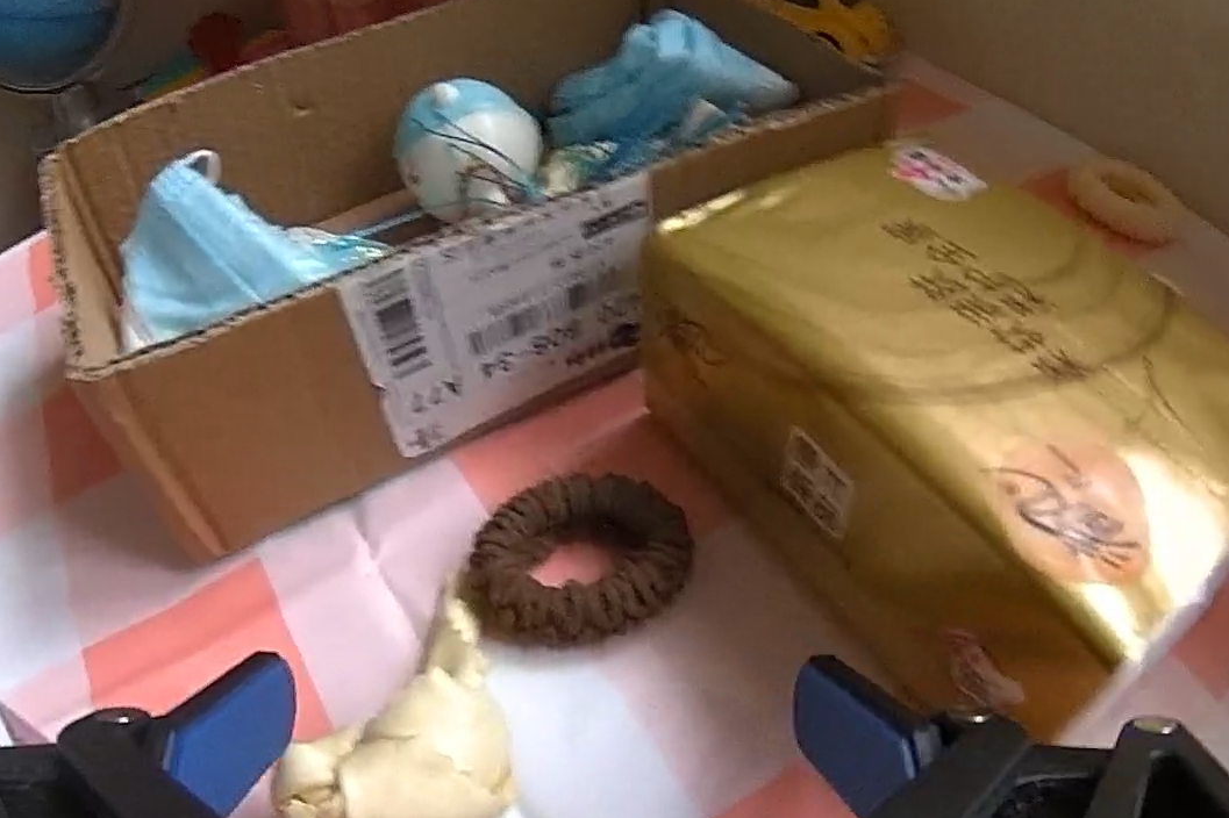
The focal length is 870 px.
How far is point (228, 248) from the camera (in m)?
0.198
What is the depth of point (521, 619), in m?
0.181
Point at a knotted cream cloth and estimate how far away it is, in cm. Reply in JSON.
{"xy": [406, 784], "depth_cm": 14.0}
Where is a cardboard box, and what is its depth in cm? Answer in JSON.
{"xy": [279, 401], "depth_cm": 18.3}
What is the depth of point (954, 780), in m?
0.079
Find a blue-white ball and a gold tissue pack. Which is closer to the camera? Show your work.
Blue-white ball: pixel (469, 141), depth: about 24.8 cm
Gold tissue pack: pixel (966, 401), depth: about 14.0 cm
Comparison: 14.0 < 24.8
Closer: gold tissue pack
